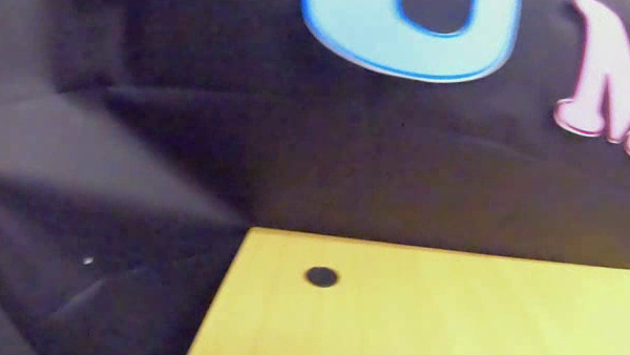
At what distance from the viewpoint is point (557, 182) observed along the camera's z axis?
0.489 m

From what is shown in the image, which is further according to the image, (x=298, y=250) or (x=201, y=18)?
(x=298, y=250)

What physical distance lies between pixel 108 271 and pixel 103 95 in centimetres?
31.4

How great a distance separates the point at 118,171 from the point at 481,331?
58.9 centimetres

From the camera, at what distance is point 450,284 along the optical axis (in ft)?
1.620

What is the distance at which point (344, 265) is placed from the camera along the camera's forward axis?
20.48 inches

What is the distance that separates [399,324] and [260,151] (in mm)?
339

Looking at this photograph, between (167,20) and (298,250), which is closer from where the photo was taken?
(167,20)

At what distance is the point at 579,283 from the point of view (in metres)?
0.515

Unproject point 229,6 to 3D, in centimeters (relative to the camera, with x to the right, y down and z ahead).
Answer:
(-10.7, -25.6, 37.7)

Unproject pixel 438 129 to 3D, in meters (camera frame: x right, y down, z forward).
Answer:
(0.174, -0.084, 0.466)

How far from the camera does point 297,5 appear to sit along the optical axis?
14.87 inches

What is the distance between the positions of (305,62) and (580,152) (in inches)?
18.62

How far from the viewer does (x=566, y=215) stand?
0.521 metres

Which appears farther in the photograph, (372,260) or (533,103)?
(372,260)

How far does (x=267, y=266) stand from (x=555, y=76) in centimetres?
56.4

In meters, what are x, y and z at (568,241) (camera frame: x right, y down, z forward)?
(0.522, 0.117, 0.547)

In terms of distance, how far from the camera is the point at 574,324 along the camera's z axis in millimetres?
392

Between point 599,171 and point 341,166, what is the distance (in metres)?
0.483

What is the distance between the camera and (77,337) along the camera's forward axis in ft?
1.242

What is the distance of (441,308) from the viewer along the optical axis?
1.427 ft
